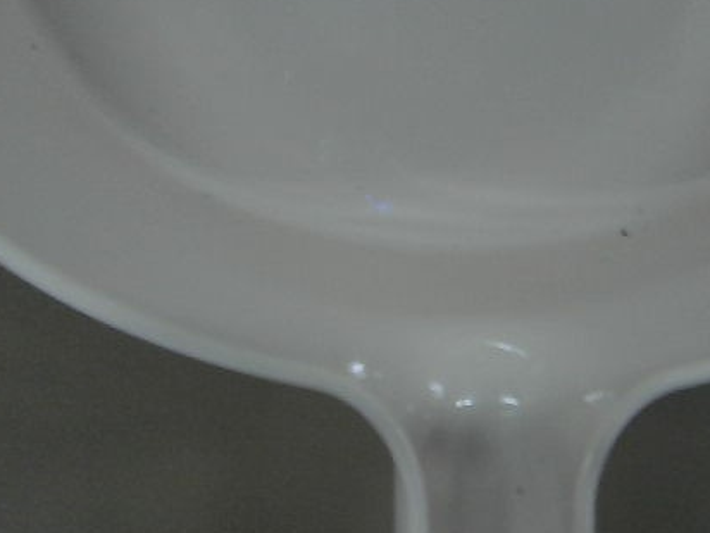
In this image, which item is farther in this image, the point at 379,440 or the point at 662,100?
the point at 379,440

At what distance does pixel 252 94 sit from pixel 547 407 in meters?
0.09

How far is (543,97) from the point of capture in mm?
172

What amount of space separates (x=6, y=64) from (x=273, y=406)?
0.09 m

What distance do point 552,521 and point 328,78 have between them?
100 mm

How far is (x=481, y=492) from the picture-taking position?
136 millimetres

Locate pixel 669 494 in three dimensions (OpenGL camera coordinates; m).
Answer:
(0.079, -0.058, -0.200)

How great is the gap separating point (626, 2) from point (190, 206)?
4.06 inches

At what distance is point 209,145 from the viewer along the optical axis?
174mm

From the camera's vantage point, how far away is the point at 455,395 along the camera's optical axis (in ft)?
0.46

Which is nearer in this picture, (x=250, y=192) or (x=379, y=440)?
(x=250, y=192)

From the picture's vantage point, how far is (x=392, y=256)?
0.17m

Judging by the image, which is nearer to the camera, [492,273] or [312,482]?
[492,273]

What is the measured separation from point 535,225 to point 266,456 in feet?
0.28

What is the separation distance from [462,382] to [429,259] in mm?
33

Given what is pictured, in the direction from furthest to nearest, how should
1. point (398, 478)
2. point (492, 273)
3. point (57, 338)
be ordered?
point (57, 338)
point (492, 273)
point (398, 478)

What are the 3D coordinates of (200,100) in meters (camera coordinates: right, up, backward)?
(-0.033, 0.035, -0.173)

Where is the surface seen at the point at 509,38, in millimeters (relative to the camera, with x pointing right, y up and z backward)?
(33, 49, -170)

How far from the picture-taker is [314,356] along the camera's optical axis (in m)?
0.14

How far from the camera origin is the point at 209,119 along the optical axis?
6.85 inches

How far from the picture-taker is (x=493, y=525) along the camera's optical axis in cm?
13.5

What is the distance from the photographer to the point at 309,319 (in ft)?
0.48

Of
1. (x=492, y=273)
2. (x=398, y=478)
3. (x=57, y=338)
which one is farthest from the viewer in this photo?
(x=57, y=338)
